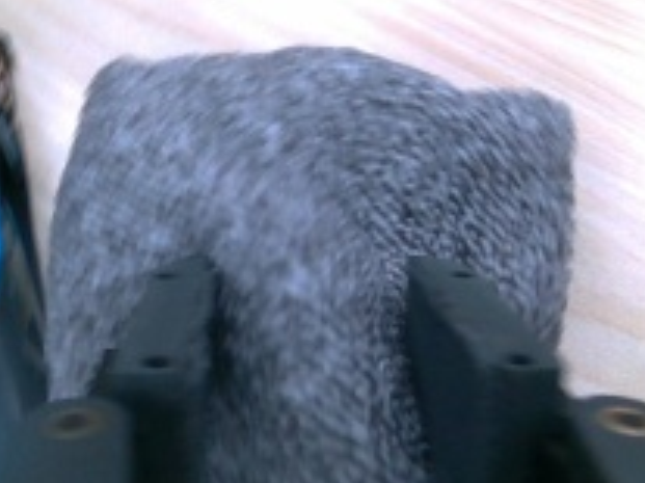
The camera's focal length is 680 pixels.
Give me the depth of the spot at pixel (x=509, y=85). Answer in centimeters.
Roughly 17.8 cm from the viewpoint.

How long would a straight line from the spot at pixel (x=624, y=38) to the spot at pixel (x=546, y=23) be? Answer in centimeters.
Just about 2.0 cm.

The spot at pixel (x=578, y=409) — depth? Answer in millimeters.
Maybe 71 mm.

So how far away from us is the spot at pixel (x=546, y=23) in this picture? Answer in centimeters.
Roughly 18.8 cm from the viewpoint.

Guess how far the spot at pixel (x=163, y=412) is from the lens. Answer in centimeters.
About 7.0 cm.

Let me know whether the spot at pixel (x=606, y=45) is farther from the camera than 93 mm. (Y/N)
Y

